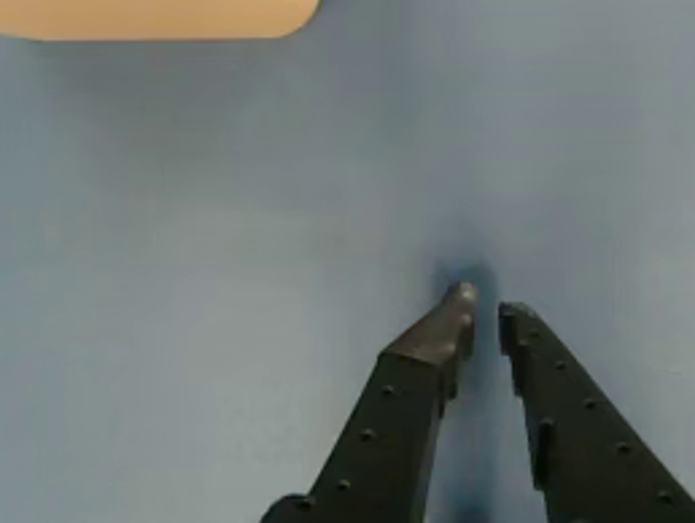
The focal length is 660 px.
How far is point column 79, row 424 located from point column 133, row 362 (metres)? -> 0.021 metres
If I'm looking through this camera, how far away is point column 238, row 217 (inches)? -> 6.7 inches
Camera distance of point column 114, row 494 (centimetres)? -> 18.7 centimetres
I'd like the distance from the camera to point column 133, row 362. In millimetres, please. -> 181 millimetres
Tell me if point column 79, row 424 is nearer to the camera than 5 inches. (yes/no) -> no
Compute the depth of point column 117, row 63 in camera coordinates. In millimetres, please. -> 170 millimetres
